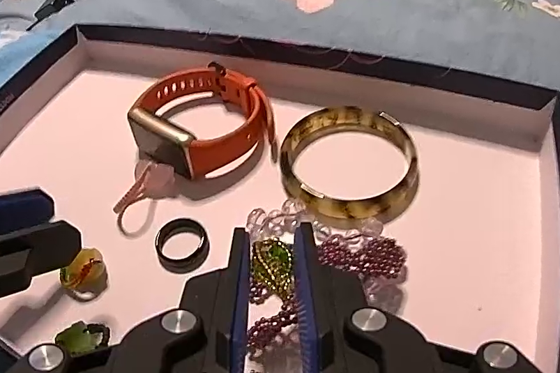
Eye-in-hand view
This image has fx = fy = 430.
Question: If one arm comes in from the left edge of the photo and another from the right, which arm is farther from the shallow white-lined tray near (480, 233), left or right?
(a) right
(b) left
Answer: b

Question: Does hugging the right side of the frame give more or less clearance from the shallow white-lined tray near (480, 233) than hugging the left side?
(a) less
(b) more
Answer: a

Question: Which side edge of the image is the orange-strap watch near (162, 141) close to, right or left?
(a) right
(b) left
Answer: b

